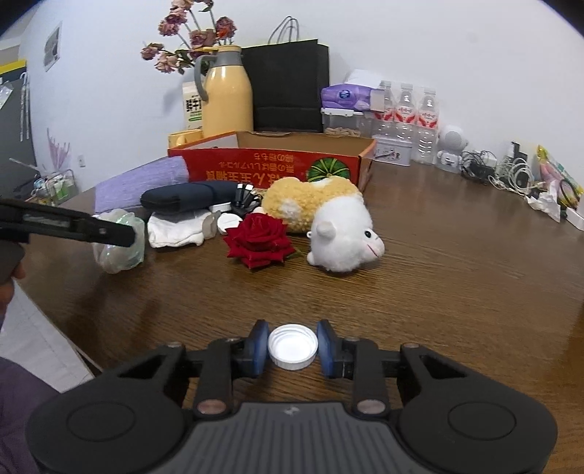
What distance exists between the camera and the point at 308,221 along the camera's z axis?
0.861ft

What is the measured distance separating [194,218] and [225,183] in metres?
0.070

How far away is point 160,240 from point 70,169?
198.6 cm

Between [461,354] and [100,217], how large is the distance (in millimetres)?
325

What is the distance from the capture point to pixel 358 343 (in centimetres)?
9.6

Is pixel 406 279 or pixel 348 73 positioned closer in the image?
pixel 406 279

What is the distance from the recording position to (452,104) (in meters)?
0.567

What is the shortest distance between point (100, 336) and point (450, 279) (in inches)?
11.77

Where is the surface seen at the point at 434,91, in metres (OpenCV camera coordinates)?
(0.379, -0.463, 0.550)

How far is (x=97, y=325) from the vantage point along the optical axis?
17.1 cm

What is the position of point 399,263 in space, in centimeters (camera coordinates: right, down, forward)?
(10.0, 0.0, 24.4)

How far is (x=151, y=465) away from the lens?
3.4 cm

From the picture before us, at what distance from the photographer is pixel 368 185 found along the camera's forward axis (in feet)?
1.482

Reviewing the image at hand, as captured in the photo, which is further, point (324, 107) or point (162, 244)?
point (324, 107)

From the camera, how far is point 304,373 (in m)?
0.140

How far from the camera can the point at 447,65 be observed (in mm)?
508

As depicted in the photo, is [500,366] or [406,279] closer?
[500,366]
